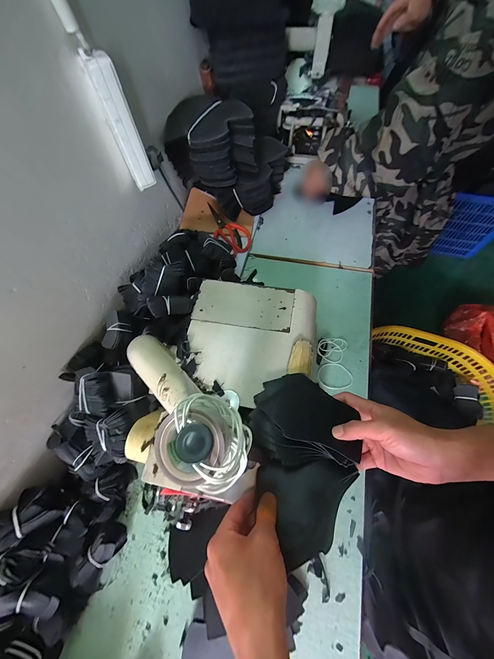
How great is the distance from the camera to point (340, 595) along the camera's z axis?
0.37 m

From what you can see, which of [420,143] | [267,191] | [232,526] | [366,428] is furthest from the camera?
[267,191]

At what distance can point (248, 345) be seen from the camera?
40.4 centimetres

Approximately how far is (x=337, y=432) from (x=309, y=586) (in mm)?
271

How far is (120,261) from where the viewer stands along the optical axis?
49.9cm

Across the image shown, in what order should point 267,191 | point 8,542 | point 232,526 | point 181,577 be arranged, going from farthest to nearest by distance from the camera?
point 267,191
point 181,577
point 8,542
point 232,526

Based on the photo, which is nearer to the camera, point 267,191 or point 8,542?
point 8,542

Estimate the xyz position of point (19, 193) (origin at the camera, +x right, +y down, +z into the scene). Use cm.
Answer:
(-29.6, -17.7, 31.5)

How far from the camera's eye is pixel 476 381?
97.7 centimetres

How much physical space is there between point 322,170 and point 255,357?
520mm

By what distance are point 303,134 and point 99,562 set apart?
112.8 cm

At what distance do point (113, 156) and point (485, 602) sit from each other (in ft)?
2.66

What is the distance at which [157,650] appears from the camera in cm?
35.6

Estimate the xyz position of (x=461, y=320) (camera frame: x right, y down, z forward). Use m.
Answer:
(1.040, -0.043, 1.173)

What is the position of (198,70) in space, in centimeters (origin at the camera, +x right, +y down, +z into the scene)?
(-12.1, -65.4, 61.0)

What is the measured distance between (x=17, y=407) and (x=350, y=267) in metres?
0.71

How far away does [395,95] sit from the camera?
16.67 inches

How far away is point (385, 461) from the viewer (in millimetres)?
311

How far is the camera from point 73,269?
0.40 m

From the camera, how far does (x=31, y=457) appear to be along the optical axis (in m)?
0.39

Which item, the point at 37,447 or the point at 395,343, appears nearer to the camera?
the point at 37,447

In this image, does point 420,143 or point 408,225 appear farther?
point 408,225

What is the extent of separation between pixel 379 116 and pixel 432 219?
0.42 m
